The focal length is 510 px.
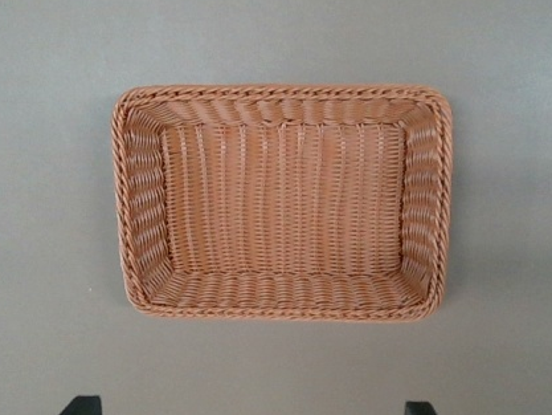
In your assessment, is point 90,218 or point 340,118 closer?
point 340,118

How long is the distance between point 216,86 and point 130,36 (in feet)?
0.442

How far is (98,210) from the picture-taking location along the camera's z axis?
61.0 cm

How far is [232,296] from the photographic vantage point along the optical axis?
579 mm

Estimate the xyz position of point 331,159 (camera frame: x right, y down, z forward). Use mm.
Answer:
(63, -53, 583)

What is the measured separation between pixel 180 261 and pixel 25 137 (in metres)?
0.229

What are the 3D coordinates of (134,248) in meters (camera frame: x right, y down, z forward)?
(-0.154, 0.045, 0.560)

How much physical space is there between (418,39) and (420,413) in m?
0.499

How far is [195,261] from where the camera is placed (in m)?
0.612

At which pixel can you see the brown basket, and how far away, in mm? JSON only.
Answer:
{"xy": [282, 93], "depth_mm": 520}

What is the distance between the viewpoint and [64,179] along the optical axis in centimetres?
60.7

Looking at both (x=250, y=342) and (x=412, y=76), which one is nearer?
(x=412, y=76)

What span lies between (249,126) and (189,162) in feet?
0.262

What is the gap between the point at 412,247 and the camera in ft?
1.881

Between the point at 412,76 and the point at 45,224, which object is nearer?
the point at 412,76

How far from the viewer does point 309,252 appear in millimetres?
601

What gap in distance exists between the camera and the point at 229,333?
24.56 inches

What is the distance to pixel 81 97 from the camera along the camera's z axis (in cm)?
59.2
